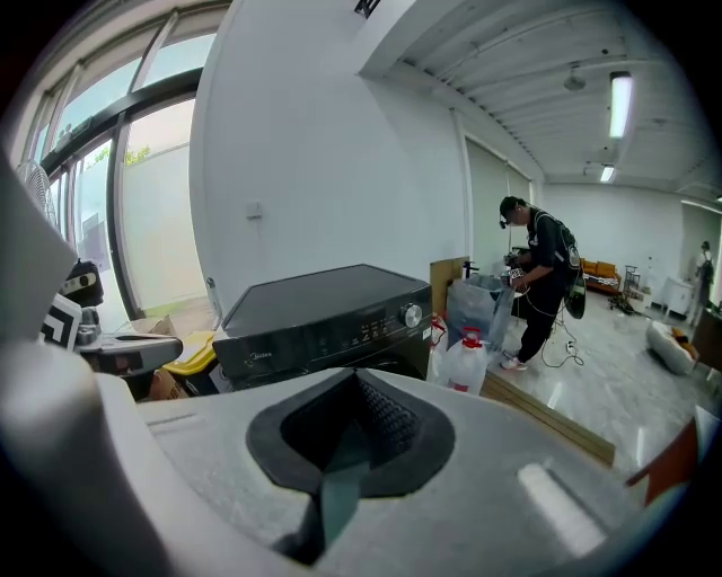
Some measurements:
### How much distance separates the camera from the round knob located at column 412, row 317 in mm? Digits only.
442

### I'd like the distance from the camera to the surface at column 480, row 272. (Unit: mm) Digits only.
2156

### What's the straight distance from the round knob located at column 412, row 317 over to the surface at column 449, row 322 in mm? Digits only.
1479

### Camera distance of the surface at column 363, row 276 in mm? Digits only.
662

